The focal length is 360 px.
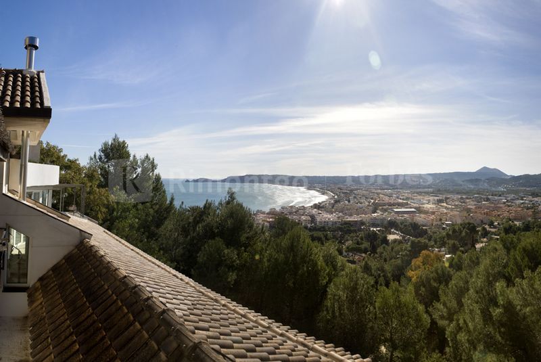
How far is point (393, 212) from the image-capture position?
69.8 metres

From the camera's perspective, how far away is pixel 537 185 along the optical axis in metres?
72.0

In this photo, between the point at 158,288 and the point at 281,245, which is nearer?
the point at 158,288

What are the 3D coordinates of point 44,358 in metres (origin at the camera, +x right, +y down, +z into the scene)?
(-1.44, 1.13, 2.30)

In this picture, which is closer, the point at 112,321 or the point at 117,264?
the point at 112,321

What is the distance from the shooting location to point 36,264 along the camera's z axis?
4109mm

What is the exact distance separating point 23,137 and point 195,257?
15.5 meters

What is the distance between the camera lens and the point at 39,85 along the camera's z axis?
18.8 feet

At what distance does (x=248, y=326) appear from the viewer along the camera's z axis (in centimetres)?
324

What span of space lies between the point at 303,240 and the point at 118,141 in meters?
15.9

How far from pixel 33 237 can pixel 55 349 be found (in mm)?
2231

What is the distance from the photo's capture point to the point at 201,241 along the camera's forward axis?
20312mm

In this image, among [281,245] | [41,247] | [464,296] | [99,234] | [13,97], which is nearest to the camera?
[41,247]

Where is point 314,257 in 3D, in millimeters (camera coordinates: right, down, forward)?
(1854, 3248, 15438)

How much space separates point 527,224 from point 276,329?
38.7 meters

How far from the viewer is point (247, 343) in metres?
2.49

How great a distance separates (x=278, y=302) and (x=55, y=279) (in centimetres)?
1265

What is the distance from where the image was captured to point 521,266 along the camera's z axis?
41.2 ft

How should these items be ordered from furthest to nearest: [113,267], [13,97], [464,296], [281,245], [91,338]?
[281,245], [464,296], [13,97], [113,267], [91,338]

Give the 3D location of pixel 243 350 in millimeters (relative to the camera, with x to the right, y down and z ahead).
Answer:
(-162, 1031, 2205)

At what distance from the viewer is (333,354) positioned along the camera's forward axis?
123 inches

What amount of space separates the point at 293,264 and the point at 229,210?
645 centimetres

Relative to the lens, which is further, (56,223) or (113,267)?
(56,223)
